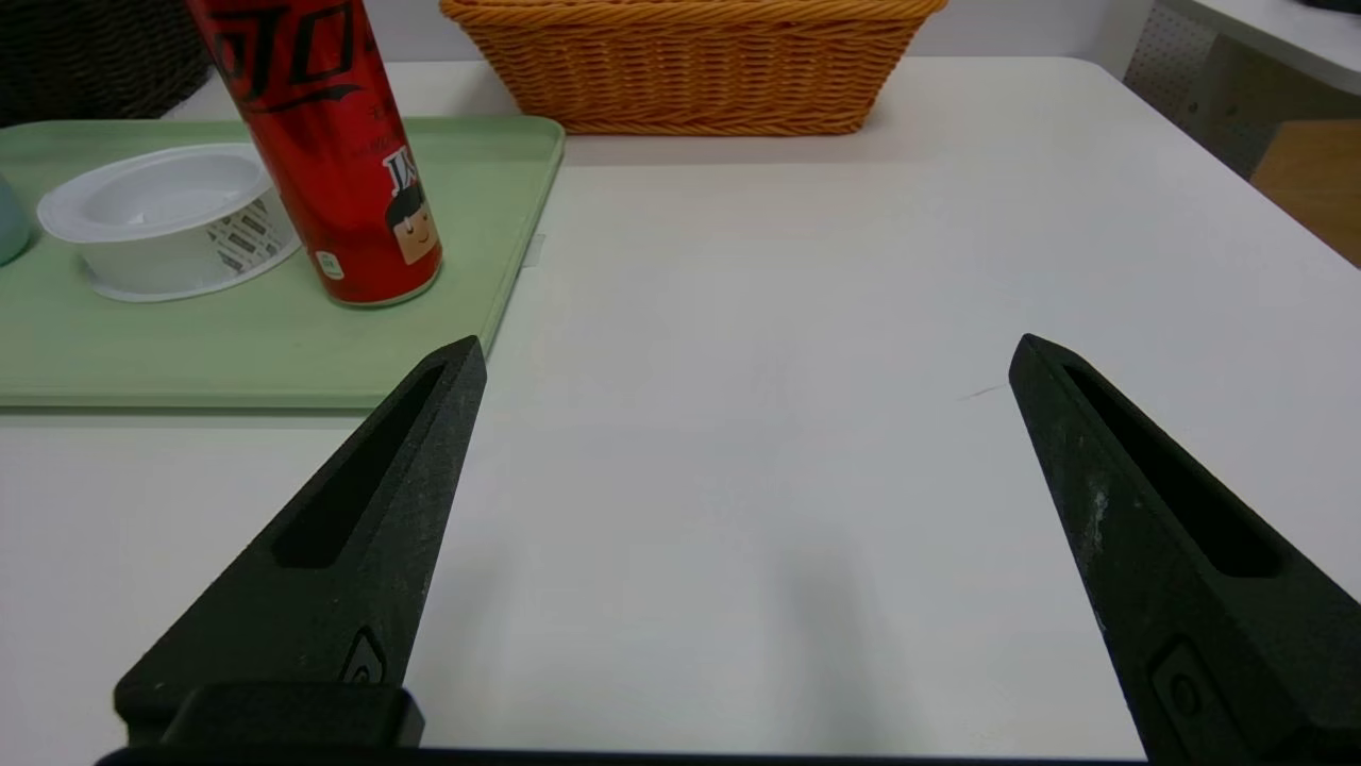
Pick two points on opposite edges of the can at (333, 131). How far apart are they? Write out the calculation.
Actual span ≈ 5.5 cm
Edges: (265, 164), (395, 102)
Span in pixels = √((395 − 265)² + (164 − 102)²) = 144 px
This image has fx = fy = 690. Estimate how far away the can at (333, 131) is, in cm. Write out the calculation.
Depth = focal length × actual span / span in pixels = 690 × 5.5 / 144 = 26.4 cm
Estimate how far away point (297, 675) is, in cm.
6.1
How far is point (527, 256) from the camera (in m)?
0.351
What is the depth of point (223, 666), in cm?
6.1
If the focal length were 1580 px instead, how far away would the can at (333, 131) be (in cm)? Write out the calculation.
Depth = focal length × actual span / span in pixels = 1580 × 5.5 / 144 = 60.3 cm
